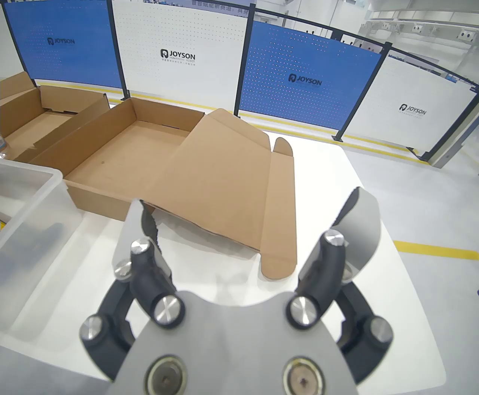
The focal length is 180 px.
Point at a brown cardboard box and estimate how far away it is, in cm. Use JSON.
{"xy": [211, 170], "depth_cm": 34.8}
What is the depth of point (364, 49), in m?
1.776
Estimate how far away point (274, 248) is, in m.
0.301
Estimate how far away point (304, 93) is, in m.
2.156
